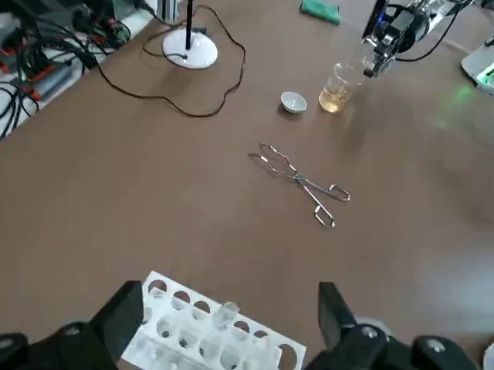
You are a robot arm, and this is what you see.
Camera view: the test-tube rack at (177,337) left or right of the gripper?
left
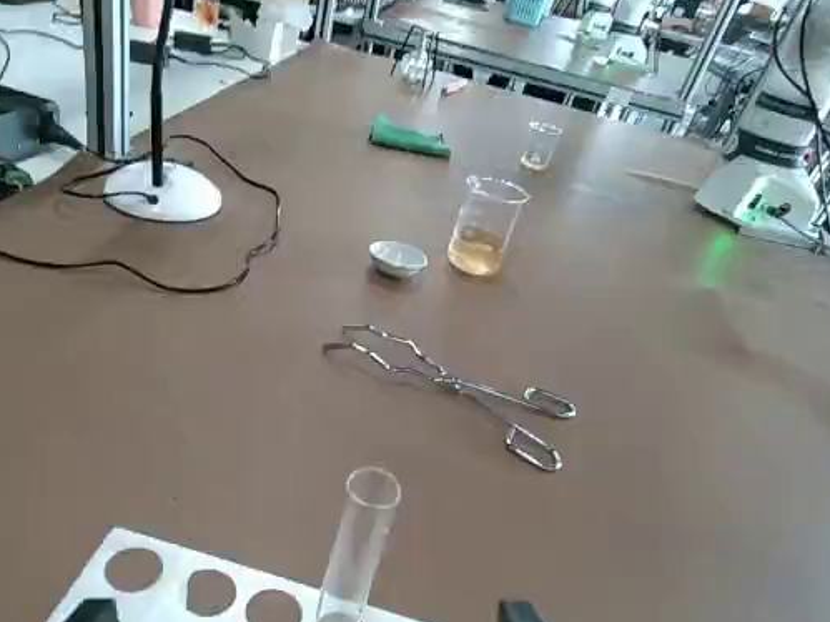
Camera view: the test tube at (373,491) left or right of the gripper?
right
